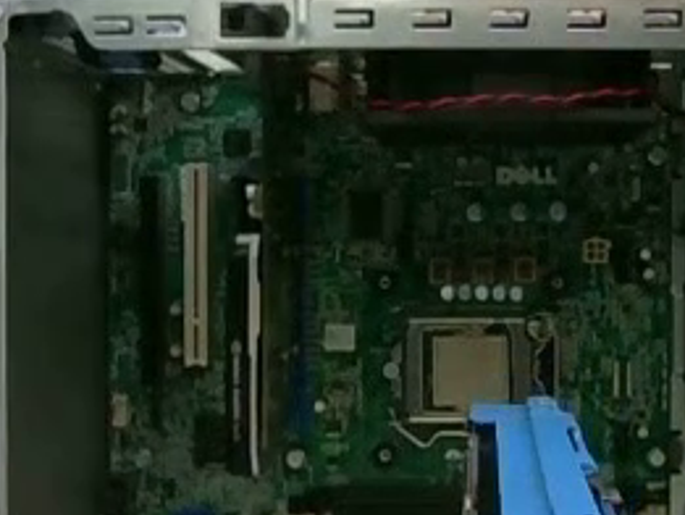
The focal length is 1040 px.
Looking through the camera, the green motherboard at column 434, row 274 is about 17.5 in away.
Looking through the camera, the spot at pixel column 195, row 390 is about 18.2 in away.
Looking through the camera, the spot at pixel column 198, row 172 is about 17.7 in away.
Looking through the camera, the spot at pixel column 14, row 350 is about 12.7 in away.
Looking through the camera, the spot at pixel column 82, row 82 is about 16.8 in away.
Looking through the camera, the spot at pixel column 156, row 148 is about 18.2 in away.
